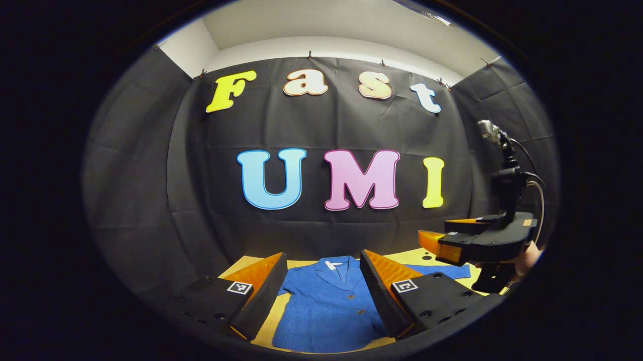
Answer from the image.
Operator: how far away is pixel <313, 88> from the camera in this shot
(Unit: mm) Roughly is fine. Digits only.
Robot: 772
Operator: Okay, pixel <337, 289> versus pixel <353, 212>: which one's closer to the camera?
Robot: pixel <337, 289>
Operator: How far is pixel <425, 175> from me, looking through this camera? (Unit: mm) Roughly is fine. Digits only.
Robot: 795
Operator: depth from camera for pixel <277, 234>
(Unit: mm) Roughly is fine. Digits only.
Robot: 846
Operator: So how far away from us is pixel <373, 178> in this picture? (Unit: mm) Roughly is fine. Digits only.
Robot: 798
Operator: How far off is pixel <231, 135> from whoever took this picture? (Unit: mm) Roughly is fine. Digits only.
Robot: 805
